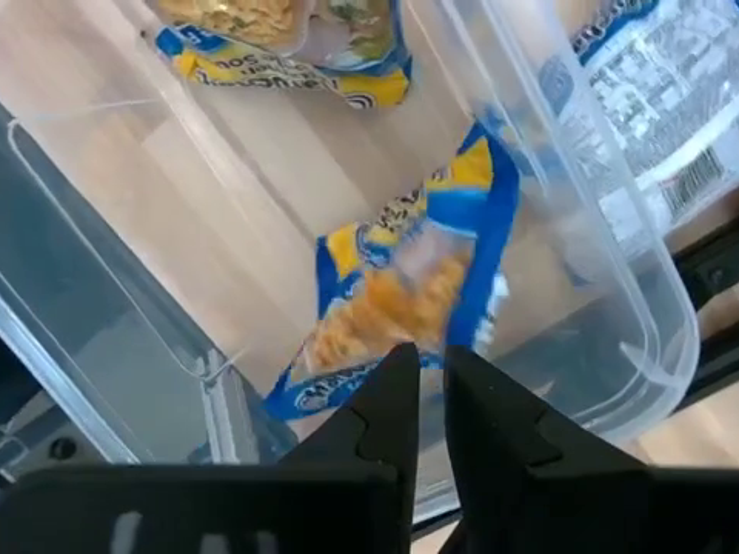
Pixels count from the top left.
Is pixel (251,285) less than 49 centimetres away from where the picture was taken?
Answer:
yes
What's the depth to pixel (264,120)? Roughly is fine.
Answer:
24 centimetres from the camera.
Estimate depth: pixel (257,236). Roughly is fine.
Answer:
It's about 26 centimetres away.
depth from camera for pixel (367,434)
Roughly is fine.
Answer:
Roughly 7 centimetres.
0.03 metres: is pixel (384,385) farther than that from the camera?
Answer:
yes
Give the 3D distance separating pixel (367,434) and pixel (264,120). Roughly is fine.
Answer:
It comes to 20 centimetres.
